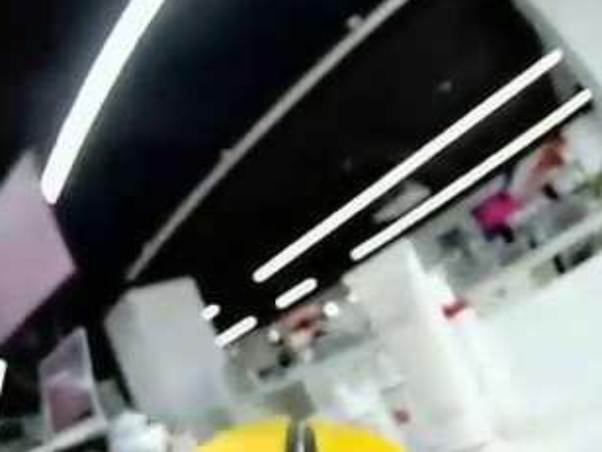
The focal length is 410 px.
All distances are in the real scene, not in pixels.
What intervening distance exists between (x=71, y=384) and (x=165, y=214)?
3.26 meters

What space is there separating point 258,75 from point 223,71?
0.963ft

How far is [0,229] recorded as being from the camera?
955 mm

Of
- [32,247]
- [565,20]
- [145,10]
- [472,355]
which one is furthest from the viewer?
[565,20]

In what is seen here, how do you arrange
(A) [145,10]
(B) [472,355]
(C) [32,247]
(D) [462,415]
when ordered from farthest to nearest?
(A) [145,10] → (C) [32,247] → (B) [472,355] → (D) [462,415]

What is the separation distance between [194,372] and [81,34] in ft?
11.41

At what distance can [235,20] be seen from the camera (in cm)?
247.7

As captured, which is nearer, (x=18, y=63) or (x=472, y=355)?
(x=472, y=355)

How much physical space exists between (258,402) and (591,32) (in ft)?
13.54

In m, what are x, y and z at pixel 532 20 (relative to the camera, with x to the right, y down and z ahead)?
(1.852, -1.671, 2.673)

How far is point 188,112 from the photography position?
304.2cm

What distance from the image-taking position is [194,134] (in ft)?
10.69

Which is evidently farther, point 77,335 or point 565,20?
point 565,20

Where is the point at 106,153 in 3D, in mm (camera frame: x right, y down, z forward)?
(-1516, -575, 2969)

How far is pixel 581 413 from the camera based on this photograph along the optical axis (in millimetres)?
274

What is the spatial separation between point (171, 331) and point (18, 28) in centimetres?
350.6

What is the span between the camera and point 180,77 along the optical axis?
2.71m

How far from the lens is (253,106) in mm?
3293

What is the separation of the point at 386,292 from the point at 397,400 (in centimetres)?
15.1

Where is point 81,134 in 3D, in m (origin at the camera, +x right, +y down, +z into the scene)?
(-1.284, -0.547, 2.154)

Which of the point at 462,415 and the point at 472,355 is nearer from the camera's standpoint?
the point at 462,415

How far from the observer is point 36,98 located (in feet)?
7.00

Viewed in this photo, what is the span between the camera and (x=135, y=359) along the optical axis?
4.30 meters
